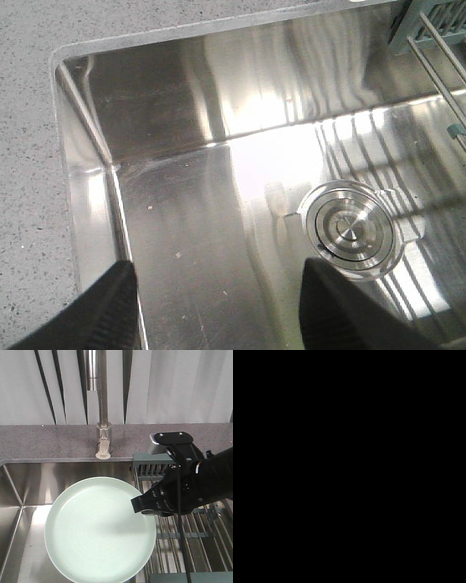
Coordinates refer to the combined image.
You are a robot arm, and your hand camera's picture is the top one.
the round steel drain at (350, 228) side relative to gripper (left/right) - right
measured depth of the round steel drain at (350, 228) - 53 cm
